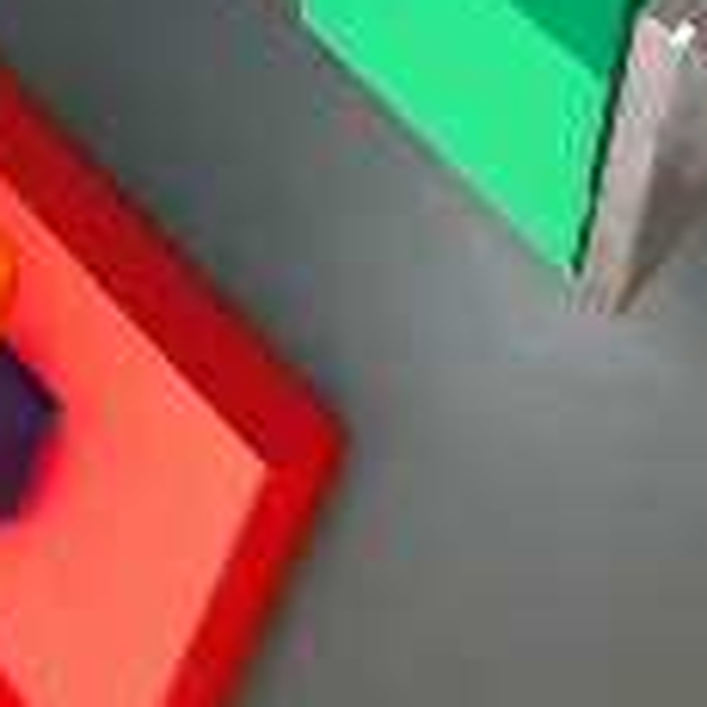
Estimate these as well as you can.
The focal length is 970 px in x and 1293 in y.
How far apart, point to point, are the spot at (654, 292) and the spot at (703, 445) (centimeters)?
It's about 3.5 cm.

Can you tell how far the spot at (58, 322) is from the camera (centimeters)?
Close to 28.7 cm.

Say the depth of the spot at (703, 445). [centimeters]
I'd say 26.6 cm.

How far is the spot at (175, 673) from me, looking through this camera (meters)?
0.279 m from the camera.

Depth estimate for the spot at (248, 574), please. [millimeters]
Roughly 293 mm from the viewpoint.

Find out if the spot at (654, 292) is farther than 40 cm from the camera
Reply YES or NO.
NO

